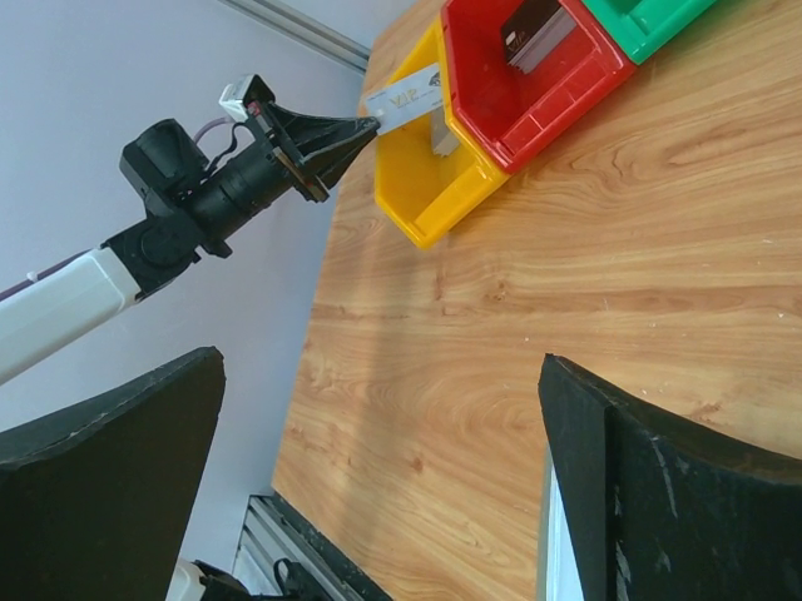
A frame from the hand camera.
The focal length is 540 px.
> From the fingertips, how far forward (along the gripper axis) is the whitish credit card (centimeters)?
~38.7 centimeters.
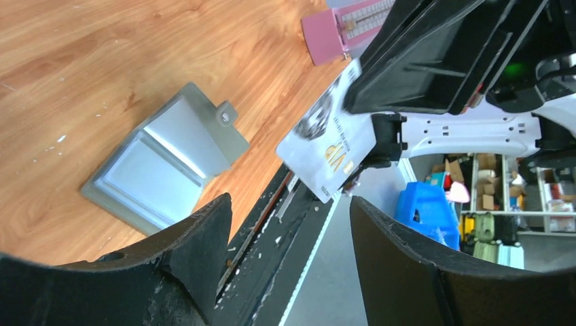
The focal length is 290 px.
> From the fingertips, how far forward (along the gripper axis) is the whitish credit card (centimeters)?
~1.8 centimeters.
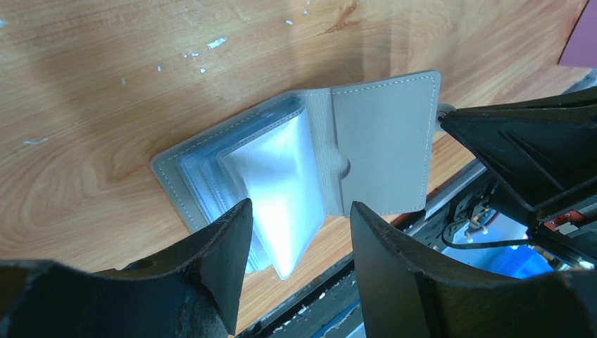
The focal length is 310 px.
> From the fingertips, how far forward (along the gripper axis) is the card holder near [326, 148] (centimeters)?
~4.6 centimeters.
